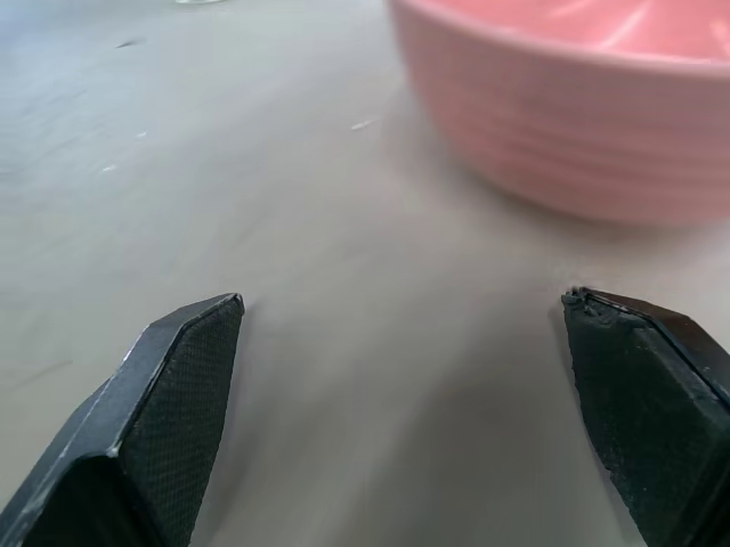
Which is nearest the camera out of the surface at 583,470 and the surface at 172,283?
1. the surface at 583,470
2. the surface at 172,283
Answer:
1.
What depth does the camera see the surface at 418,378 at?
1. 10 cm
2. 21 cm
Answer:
1.
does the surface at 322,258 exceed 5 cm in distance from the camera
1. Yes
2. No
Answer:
1.
